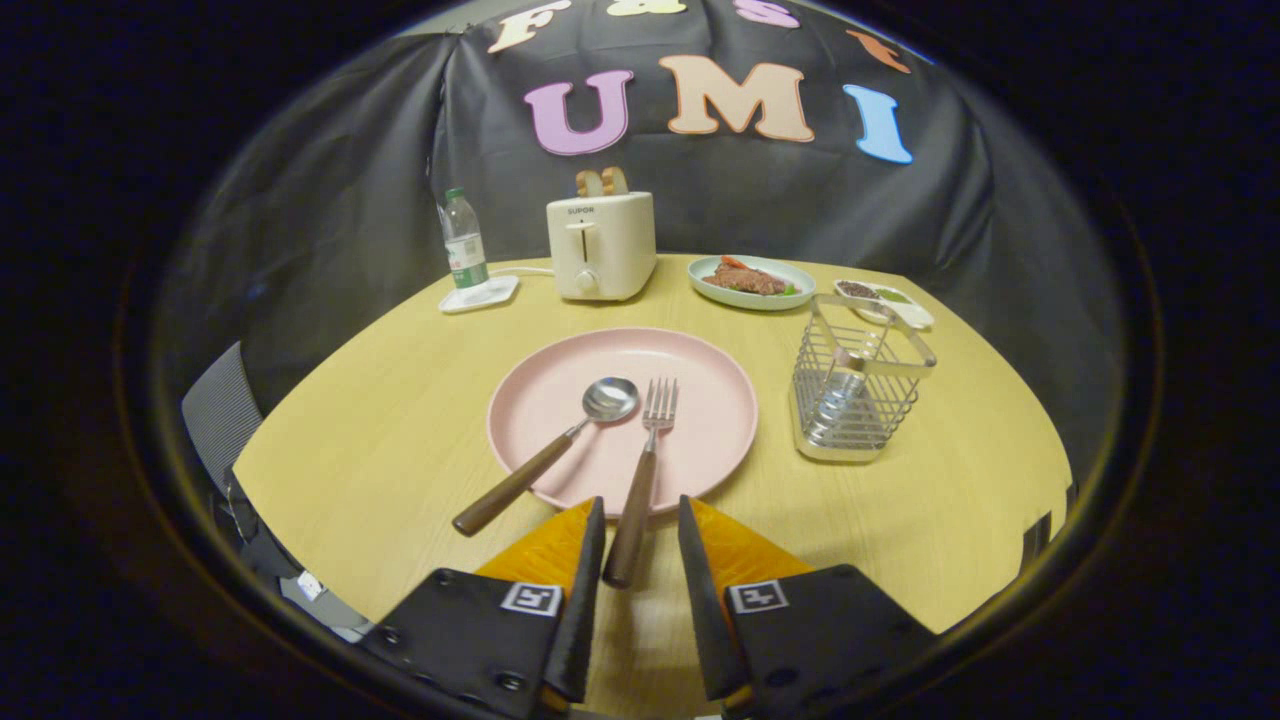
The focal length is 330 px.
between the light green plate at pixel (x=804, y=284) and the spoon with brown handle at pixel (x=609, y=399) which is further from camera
the light green plate
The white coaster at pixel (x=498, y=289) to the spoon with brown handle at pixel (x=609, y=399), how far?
about 41.6 cm
